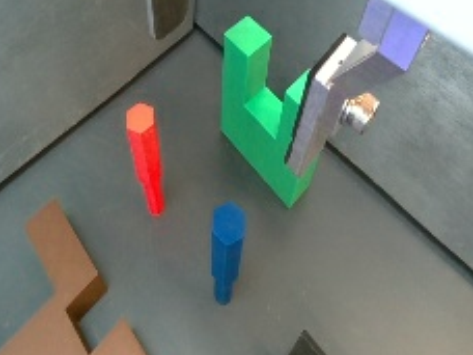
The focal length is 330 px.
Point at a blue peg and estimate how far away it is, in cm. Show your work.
Pixel: (225, 254)
Opposite edges: (212, 253), (241, 255)
Size in pixels = sqrt((241 - 212)^2 + (255 - 253)^2) = 29 px
Actual size ≈ 1.9 cm
Distance = focal length * actual size / size in pixels = 330 * 1.9 / 29 = 21.6 cm
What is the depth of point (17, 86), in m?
0.322
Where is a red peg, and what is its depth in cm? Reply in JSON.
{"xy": [148, 158], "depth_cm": 25.2}
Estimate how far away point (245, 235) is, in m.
0.304
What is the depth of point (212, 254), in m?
0.219
